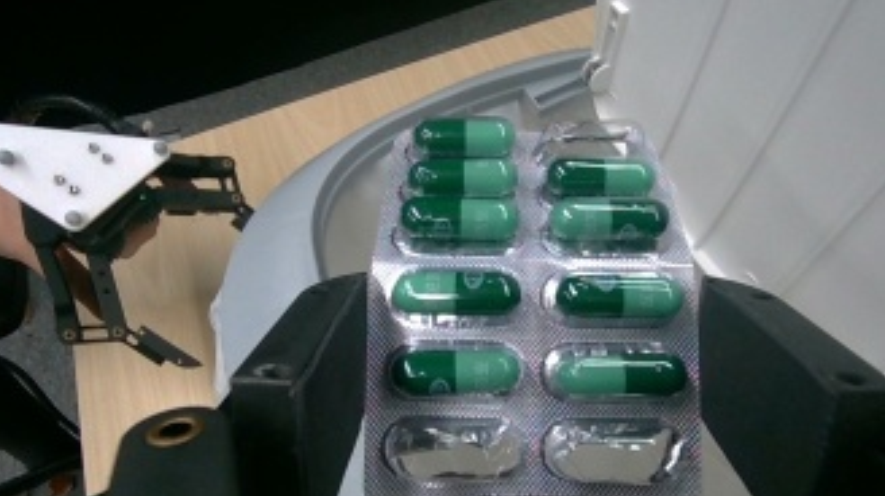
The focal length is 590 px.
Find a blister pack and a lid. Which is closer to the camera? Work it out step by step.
Blister pack: at (532, 419), depth ~ 8.3 cm
Lid: at (826, 76), depth ~ 14.3 cm
Comparison: 8.3 < 14.3
Closer to the camera: blister pack
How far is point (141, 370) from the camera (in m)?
0.439
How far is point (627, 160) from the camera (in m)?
0.096
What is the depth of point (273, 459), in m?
0.065
